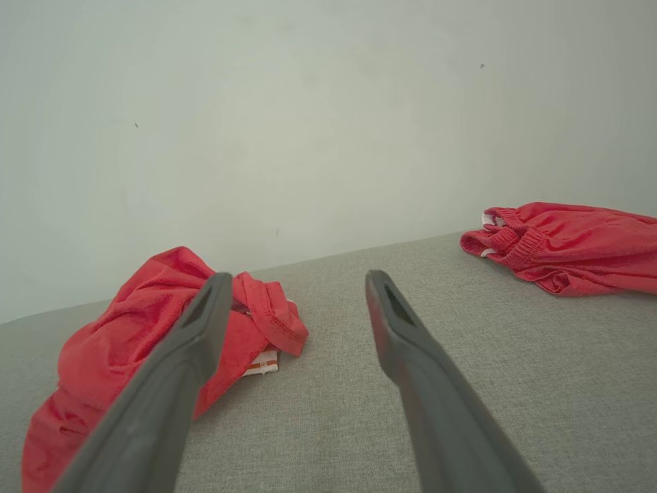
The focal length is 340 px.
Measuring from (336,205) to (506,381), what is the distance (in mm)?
442

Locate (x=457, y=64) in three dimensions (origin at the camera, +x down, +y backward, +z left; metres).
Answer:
(-0.279, -0.540, -0.199)

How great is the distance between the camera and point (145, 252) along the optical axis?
0.659 meters

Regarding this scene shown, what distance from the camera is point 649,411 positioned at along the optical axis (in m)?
0.190

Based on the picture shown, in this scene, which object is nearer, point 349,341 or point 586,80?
point 349,341

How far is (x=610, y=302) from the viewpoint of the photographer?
27.6 centimetres

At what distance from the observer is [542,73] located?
1.769 ft

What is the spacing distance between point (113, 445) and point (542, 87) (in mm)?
679

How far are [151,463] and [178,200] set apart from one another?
0.635m

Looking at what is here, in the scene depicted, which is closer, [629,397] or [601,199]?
[629,397]

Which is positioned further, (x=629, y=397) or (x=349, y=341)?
(x=349, y=341)

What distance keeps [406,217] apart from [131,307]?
1.644 ft

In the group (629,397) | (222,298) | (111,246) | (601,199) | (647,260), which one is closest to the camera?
(222,298)

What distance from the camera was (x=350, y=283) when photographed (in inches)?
15.17

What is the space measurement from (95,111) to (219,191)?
0.815 feet

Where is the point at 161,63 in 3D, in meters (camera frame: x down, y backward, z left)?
(-0.298, -0.545, 0.271)

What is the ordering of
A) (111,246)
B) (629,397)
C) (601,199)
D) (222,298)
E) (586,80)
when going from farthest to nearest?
(111,246) → (601,199) → (586,80) → (629,397) → (222,298)

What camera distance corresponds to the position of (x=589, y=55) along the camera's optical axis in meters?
0.527

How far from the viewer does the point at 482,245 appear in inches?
14.95

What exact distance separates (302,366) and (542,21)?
600mm

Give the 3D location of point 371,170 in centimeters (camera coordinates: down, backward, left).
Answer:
(-13.1, -59.9, -7.5)

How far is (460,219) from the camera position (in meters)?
0.624

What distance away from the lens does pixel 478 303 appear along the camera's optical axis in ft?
1.005
